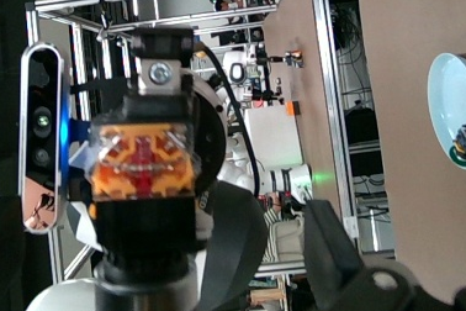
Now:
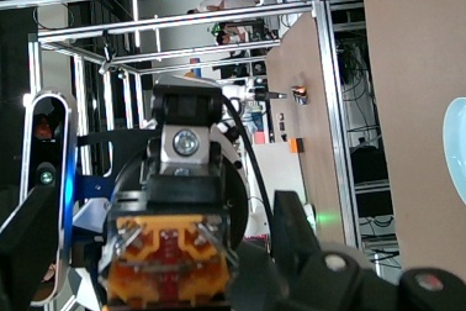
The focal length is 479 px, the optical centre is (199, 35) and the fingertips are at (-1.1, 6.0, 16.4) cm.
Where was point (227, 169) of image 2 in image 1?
[200, 105]
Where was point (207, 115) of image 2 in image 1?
[180, 52]
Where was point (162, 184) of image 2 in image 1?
[137, 102]
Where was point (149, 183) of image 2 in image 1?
[127, 101]
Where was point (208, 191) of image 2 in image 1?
[176, 107]
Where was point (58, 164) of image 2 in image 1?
[53, 108]
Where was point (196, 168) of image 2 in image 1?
[169, 93]
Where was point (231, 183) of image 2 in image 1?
[208, 118]
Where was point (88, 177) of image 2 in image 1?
[81, 121]
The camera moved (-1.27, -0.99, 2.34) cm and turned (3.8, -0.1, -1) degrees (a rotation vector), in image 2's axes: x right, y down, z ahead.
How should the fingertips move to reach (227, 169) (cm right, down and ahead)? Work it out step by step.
Match in image 1: (200, 105)
Lens distortion: small
Without the rotation = (200, 105) rotated by (-3.8, 0.1, 1) degrees = (199, 138)
Disparity in y = 138 - 169 = -31 px
Pixels from centre = 138 - 35 = 103 px
Depth = (focal length * move down - pixels from centre * move ahead) / disparity = (479 * (-0.99) - 103 * 2.34) / (-31) = (-474.21 - 241.02) / (-31) = -715.23 / (-31) = 23.1 cm
Right of the camera = (x - centre x) * depth / focal length = (227 - 199) * 23.1 / 479 = 1.4 cm
Down from the camera = (y - centre y) * depth / focal length = (169 - 35) * 23.1 / 479 = 6.5 cm
Offset = (right, down, depth) - fingertips = (1.4, 6.5, 23.1) - (-1.1, 6.0, 16.4) = (2.5, 0.5, 6.7) cm
Is that point where the fingertips would close? no
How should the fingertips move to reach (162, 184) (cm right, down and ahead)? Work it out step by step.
Match in image 1: (137, 102)
Lens distortion: small
Without the rotation = (137, 102) rotated by (-3.8, 0.1, 1) degrees = (136, 134)
Disparity in y = 134 - 184 = -50 px
Pixels from centre = 134 - 35 = 99 px
Depth = (focal length * move down - pixels from centre * move ahead) / disparity = (479 * (-0.99) - 99 * 2.34) / (-50) = (-474.21 - 231.66) / (-50) = -705.87 / (-50) = 14.1 cm
Right of the camera = (x - centre x) * depth / focal length = (162 - 199) * 14.1 / 479 = -1.1 cm
Down from the camera = (y - centre y) * depth / focal length = (184 - 35) * 14.1 / 479 = 4.4 cm
Offset = (right, down, depth) - fingertips = (-1.1, 4.4, 14.1) - (-1.1, 6.0, 16.4) = (0.0, -1.6, -2.3) cm
Is that point where the fingertips would close? no
